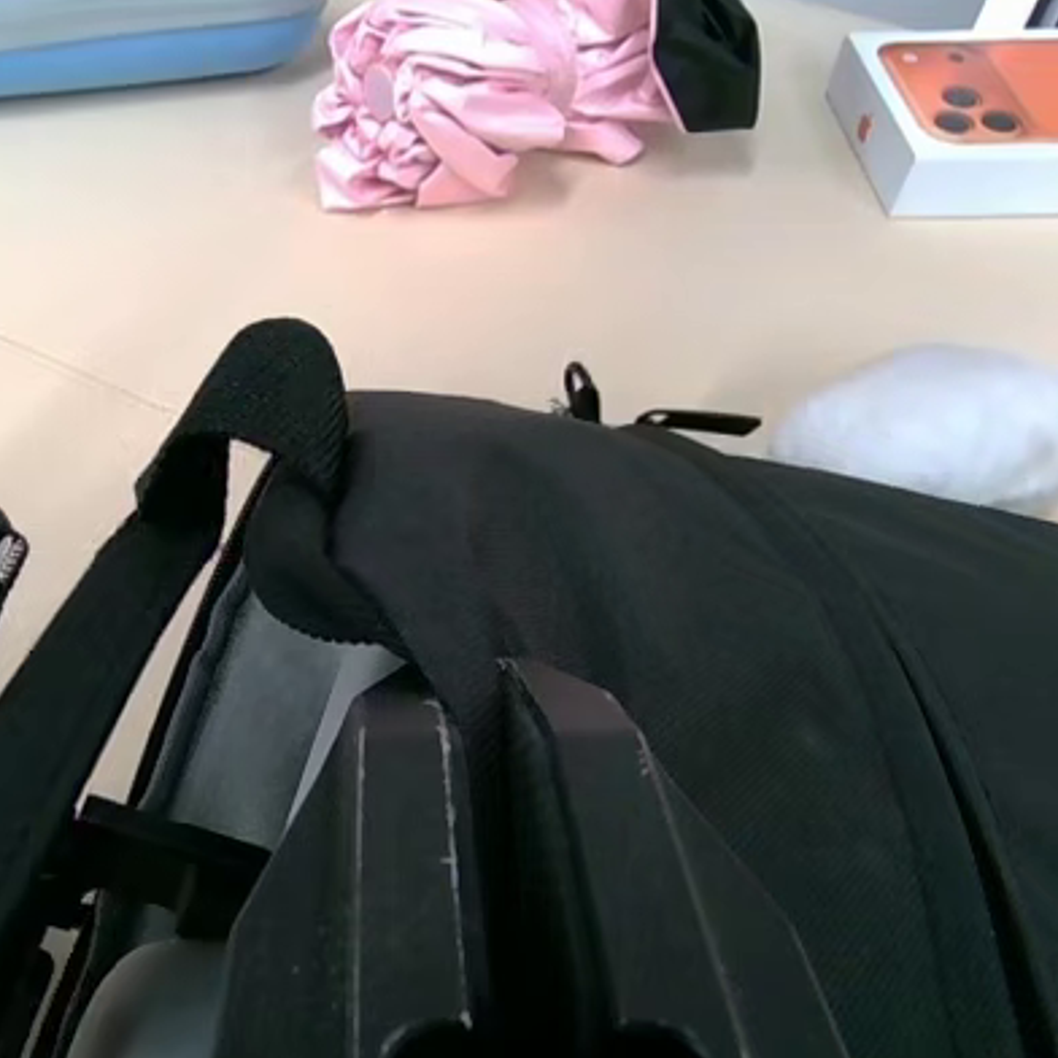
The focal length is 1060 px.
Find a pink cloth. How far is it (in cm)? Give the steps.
Pixel: (484, 82)
Opposite edges: (314, 104), (649, 62)
Size in the image = sqrt((649 - 314)**2 + (104 - 62)**2) = 338 px
Actual size ~ 12.7 cm
Depth = focal length * actual size / size in the image = 1060 * 12.7 / 338 = 39.8 cm
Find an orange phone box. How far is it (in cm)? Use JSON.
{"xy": [1051, 120], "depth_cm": 40.4}
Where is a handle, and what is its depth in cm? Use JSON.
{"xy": [282, 406], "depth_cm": 13.1}
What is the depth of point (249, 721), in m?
0.17
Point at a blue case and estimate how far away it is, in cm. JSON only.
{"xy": [82, 22], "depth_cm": 42.6}
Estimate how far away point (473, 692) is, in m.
0.09
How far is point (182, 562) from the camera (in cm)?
13.6
